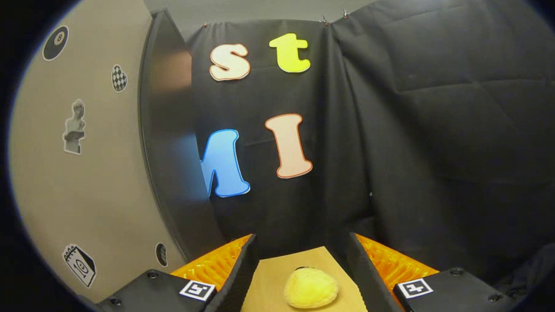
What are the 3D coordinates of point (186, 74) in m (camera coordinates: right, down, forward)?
(-0.277, -0.271, 0.493)

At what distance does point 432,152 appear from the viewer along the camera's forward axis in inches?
20.75

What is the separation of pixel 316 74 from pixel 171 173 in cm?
82.6

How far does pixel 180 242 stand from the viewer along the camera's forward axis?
0.295 metres

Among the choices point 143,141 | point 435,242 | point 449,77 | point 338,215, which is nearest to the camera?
point 143,141

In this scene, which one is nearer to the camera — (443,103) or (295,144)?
(443,103)

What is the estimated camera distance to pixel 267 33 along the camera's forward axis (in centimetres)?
86.8

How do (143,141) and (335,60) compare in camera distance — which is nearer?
(143,141)

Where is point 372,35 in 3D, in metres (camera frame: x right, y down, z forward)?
(0.413, -0.633, 0.662)

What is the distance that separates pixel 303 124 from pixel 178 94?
0.572m

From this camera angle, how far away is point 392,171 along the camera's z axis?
26.23 inches

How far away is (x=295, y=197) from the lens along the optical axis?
0.846 metres

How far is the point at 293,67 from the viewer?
0.872 m

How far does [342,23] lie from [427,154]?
2.945ft

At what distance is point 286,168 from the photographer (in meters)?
0.841

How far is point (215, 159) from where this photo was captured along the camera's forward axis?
0.764m

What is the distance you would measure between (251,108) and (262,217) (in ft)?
1.761

